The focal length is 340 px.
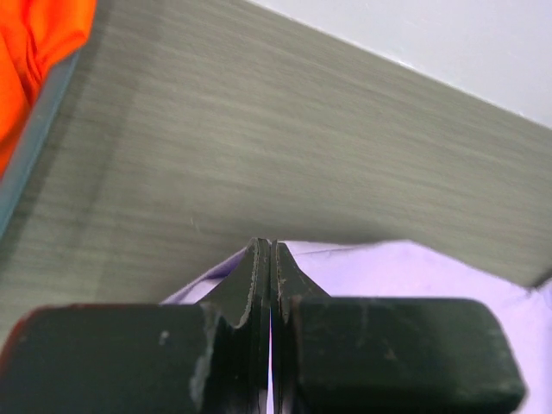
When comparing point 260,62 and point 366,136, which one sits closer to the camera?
point 260,62

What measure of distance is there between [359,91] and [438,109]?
0.107 meters

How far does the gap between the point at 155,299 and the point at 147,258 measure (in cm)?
3.2

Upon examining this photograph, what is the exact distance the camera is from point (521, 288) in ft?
1.259

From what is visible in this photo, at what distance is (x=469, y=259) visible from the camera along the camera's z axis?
1.202ft

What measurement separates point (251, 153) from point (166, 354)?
277 millimetres

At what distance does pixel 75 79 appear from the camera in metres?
0.261

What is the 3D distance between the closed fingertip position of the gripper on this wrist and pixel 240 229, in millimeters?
138

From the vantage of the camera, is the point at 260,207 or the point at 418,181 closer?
the point at 260,207

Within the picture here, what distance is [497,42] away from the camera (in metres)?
0.324

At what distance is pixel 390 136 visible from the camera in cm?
35.8

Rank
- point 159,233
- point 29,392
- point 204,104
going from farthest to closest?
point 204,104
point 159,233
point 29,392

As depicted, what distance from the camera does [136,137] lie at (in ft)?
0.884

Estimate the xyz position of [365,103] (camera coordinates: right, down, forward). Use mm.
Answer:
(93, -111, 354)

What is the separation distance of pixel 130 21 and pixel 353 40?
217 millimetres

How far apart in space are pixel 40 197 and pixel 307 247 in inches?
8.26

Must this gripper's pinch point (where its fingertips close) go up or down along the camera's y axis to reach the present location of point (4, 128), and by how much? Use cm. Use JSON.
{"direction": "up", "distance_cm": 6.0}

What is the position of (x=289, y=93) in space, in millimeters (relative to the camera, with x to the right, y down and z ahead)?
(12, -111, 325)

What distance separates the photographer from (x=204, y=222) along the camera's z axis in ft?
0.905

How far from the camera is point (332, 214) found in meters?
0.318

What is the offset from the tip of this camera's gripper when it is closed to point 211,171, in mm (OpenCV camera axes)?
(-51, -50, 136)

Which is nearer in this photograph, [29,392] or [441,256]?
[29,392]

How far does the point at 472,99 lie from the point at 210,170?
1.097 ft

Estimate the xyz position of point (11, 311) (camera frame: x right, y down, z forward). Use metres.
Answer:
(-0.176, 0.068, 0.222)

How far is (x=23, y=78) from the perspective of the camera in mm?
184

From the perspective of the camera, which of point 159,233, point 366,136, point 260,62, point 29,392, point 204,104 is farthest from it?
point 366,136

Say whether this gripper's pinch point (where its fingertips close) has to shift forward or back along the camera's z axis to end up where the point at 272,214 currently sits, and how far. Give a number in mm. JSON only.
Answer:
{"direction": "forward", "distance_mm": 148}
